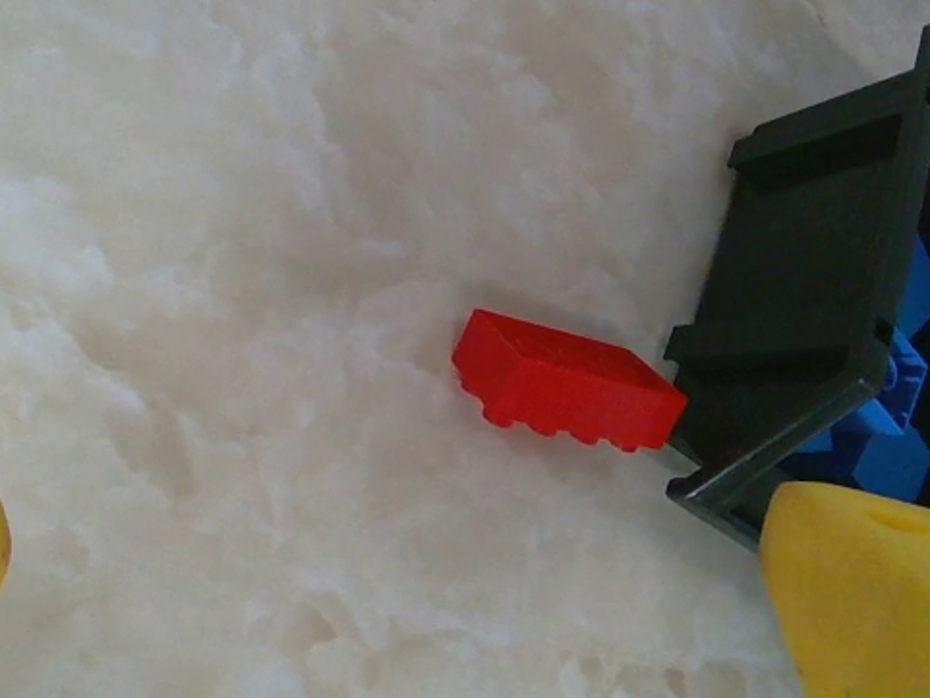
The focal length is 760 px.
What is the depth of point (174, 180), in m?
0.211
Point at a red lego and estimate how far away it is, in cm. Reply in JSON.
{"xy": [565, 379], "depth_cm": 21.3}
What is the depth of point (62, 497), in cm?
18.2
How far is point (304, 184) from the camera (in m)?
0.228
